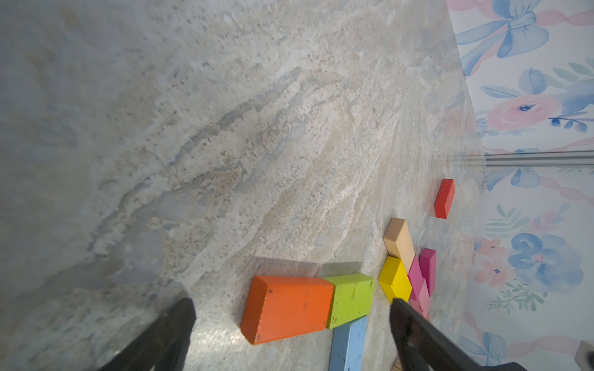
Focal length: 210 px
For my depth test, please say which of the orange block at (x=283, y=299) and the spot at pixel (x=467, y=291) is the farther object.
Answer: spot at pixel (x=467, y=291)
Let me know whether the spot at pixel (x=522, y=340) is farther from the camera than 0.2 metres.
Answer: Yes.
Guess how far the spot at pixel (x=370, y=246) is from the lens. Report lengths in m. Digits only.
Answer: 0.203
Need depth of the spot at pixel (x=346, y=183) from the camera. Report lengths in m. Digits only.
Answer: 0.168
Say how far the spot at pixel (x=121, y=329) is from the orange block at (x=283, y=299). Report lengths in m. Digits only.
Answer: 0.070
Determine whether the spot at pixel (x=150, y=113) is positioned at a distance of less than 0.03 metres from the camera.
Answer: No.
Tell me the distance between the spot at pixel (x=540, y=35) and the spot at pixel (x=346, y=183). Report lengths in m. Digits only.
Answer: 0.451
